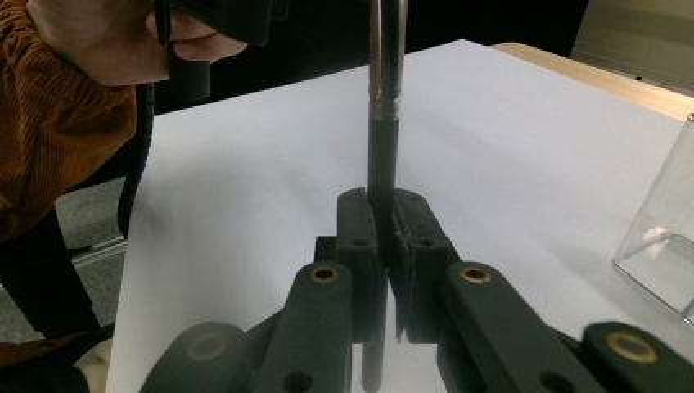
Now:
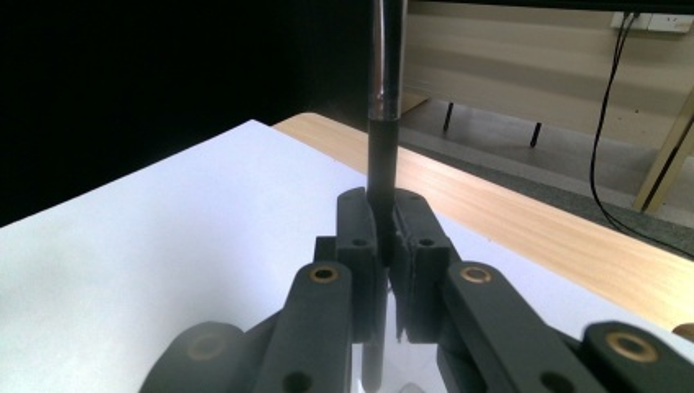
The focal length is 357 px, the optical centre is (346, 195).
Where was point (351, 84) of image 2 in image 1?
[533, 37]
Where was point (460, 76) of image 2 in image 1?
[668, 45]
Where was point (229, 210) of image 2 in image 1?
[460, 99]
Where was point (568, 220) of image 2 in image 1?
out of view
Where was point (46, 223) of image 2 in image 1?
[303, 90]
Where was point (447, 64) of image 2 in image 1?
[653, 30]
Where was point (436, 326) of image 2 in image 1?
on the gripper
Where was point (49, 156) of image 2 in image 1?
[278, 55]
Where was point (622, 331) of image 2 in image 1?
on the gripper
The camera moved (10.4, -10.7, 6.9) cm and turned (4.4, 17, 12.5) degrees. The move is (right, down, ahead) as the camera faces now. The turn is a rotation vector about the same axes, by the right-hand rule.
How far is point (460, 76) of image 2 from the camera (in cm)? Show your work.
Same point in image 1: (668, 45)
Lens distortion: small
Without the rotation = (668, 45) rotated by (-4.4, -17, -12.5) degrees = (480, 56)
Parallax in x = 480 − 460 = 20 px
Pixels from centre = 480 − 346 = 134 px
Depth = (focal length × move right − pixels from centre × move ahead) ÷ parallax = (357 × 10.4 − 134 × 6.9) ÷ 20 = (3712.8 − 924.6) ÷ 20 = 2788.2 ÷ 20 = 139.4 cm
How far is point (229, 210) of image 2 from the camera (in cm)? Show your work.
Same point in image 1: (460, 99)
Lens distortion: small
Without the rotation = (460, 99) rotated by (-4.4, -17, -12.5) degrees = (331, 121)
Parallax in x = 331 − 229 = 102 px
Pixels from centre = 331 − 346 = -15 px
Depth = (focal length × move right − pixels from centre × move ahead) ÷ parallax = (357 × 10.4 − (-15) × 6.9) ÷ 102 = (3712.8 − (-103.5)) ÷ 102 = 3816.3 ÷ 102 = 37.4 cm
